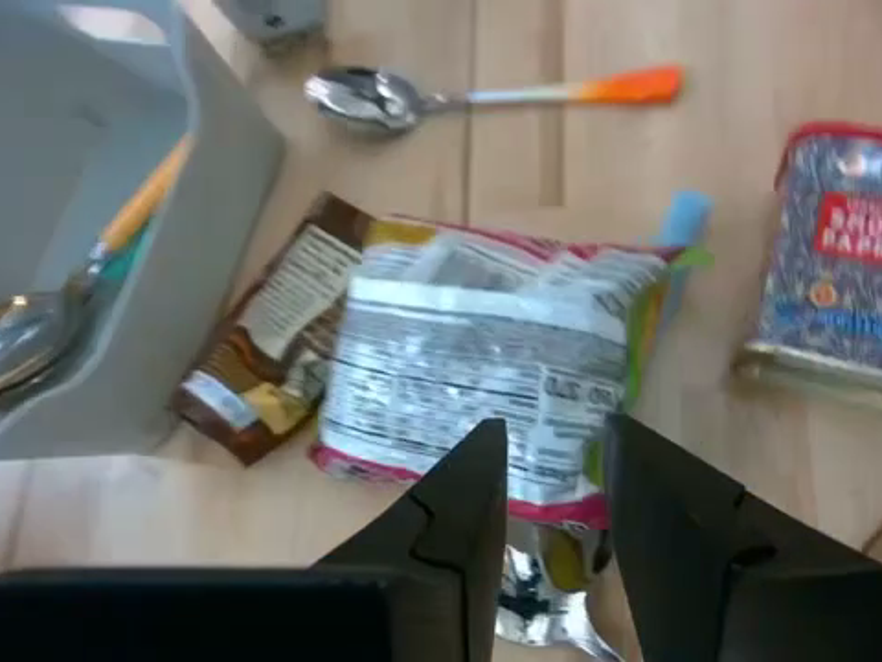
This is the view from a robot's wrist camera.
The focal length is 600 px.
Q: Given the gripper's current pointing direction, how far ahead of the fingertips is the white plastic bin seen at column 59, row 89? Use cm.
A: 23.4 centimetres.
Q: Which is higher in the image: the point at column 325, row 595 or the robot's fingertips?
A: The robot's fingertips.
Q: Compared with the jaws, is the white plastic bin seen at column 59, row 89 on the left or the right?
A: Left.
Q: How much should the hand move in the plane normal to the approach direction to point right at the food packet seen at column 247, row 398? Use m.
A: Left: 0.111 metres, down: 0.048 metres.
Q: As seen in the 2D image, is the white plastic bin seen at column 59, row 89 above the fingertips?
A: Yes.
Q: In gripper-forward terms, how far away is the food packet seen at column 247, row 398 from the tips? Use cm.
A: 11.7 centimetres.
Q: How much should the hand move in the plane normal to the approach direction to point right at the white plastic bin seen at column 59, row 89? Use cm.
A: Left: 24.0 centimetres, up: 7.2 centimetres.
